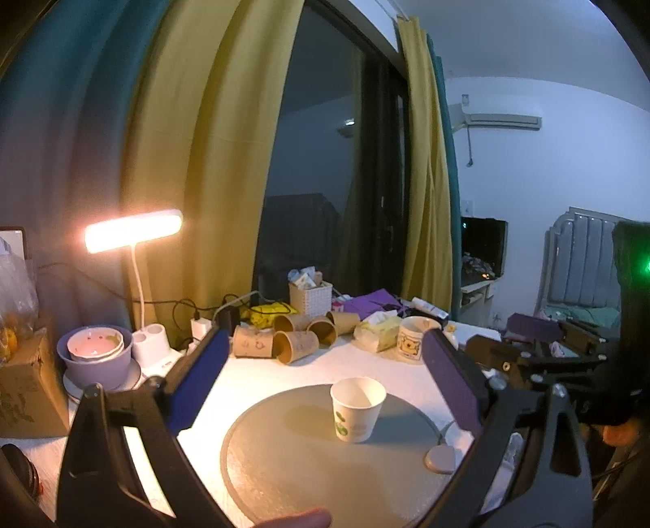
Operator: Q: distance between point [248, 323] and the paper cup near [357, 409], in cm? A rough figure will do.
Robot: 44 centimeters
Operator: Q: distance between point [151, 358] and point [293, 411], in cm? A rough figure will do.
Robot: 30 centimeters
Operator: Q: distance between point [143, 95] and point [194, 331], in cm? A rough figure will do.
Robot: 49 centimeters
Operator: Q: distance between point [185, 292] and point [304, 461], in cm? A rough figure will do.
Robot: 43 centimeters
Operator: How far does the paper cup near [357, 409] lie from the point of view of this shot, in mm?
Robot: That's 261 millimeters.
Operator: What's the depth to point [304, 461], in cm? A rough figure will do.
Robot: It's 25 centimeters away.
